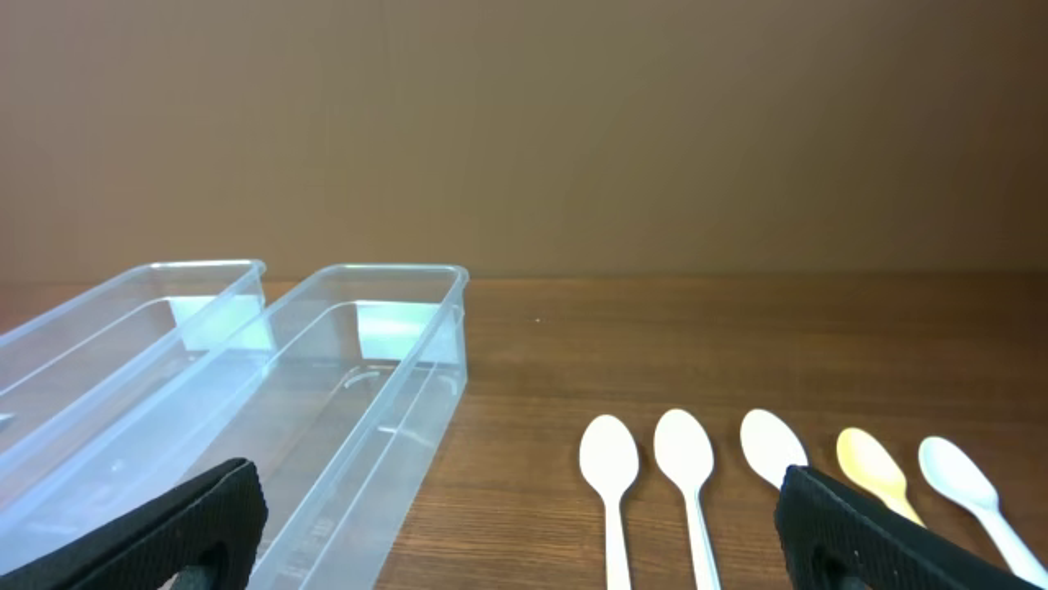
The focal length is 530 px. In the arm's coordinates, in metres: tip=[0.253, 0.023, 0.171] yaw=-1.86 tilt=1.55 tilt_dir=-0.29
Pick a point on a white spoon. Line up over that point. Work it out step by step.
White spoon: pixel (773, 449)
Where the gripper would land: below the image
Offset right in the image ~ 0.152 m
Offset up in the image ~ 0.193 m
Image right, in the arm's axes = (cos(yaw), sin(yaw)) = (cos(-1.86), sin(-1.86)) = (-0.285, -0.958)
Image up, in the arm's axes = (-sin(yaw), cos(yaw)) = (0.958, -0.285)
Move = offset right * image right + offset up * image up = 0.152 * (-0.285, -0.958) + 0.193 * (0.958, -0.285) = (0.142, -0.201) m
New position = tip + move = (0.253, 0.023) + (0.142, -0.201) = (0.395, -0.178) m
Distance to move = sqrt(0.142**2 + (-0.201)**2) = 0.246 m
Already lined up (within 0.02 m)? 0.246 >= 0.02, so no
